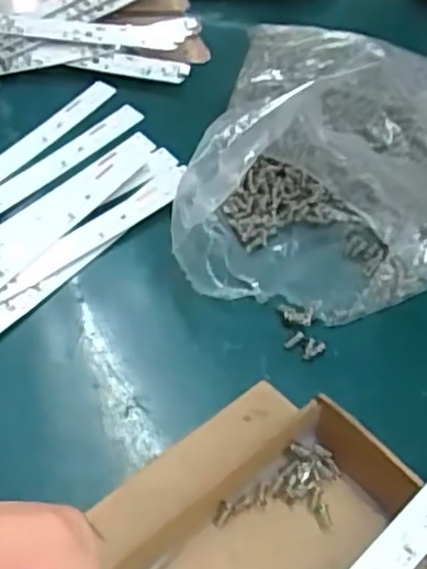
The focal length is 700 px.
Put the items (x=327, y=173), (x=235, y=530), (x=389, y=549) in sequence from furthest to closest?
(x=327, y=173), (x=235, y=530), (x=389, y=549)

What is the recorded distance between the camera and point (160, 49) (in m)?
0.552

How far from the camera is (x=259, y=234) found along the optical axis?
1.459 ft

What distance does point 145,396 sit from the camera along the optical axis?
1.190ft

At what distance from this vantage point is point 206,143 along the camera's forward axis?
0.403 meters

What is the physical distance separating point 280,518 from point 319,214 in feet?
0.680

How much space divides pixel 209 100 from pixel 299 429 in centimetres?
29.0

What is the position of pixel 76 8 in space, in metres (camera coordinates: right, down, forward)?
(-0.109, -0.218, 0.560)

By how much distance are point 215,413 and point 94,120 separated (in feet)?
0.849

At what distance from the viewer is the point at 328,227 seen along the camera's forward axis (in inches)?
17.93

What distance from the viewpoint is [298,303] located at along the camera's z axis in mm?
408

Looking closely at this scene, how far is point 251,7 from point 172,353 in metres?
0.420

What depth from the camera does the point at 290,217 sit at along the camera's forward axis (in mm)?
457

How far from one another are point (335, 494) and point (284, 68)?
29.9 centimetres

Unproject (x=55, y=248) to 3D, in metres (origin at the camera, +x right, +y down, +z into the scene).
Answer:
(-0.094, -0.022, 0.413)

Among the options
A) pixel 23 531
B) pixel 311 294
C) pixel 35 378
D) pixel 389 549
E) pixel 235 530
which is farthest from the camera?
pixel 311 294

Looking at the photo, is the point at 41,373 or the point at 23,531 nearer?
the point at 23,531

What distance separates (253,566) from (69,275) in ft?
0.648

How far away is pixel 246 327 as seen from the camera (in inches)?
15.79

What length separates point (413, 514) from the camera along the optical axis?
29.7 cm

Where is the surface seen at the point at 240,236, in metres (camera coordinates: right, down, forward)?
(0.017, -0.030, 0.443)

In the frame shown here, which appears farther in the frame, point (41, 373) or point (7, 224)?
point (7, 224)
